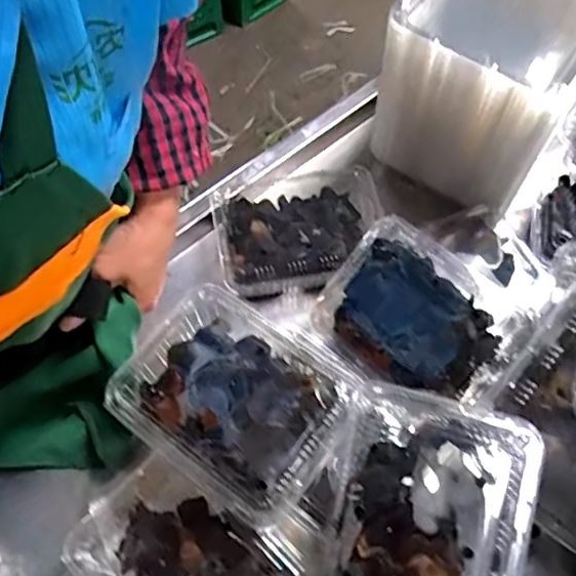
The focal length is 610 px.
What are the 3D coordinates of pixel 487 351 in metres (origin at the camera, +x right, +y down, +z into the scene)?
(0.171, 0.054, 0.521)

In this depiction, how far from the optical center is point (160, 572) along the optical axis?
0.484 metres

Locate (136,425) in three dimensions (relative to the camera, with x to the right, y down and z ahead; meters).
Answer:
(-0.119, 0.109, 0.479)

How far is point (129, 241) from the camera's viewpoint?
505 millimetres

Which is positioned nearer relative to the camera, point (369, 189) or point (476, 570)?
point (476, 570)

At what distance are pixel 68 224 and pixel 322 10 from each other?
6.185ft

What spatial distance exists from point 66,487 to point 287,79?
1564mm

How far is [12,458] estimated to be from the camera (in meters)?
0.550

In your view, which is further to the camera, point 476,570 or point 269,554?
point 269,554

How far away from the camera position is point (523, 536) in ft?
1.267

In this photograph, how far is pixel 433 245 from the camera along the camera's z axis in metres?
0.553

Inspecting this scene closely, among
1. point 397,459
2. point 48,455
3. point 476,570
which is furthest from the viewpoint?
point 48,455

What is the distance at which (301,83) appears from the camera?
6.016 ft

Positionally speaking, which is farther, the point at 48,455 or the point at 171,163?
the point at 48,455

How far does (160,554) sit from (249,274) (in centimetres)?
25.9

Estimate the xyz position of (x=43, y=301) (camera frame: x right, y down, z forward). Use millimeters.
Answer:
(-142, 8, 352)

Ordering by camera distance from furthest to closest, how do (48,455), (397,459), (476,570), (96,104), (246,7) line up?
(246,7) > (48,455) > (397,459) > (476,570) > (96,104)

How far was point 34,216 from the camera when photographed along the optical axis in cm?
28.6

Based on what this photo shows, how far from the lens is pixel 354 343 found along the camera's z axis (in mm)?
560

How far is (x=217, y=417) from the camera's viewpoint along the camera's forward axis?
0.477 m

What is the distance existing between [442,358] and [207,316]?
21.0cm

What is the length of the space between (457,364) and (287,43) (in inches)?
64.38

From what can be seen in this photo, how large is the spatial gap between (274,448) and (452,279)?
0.709 feet
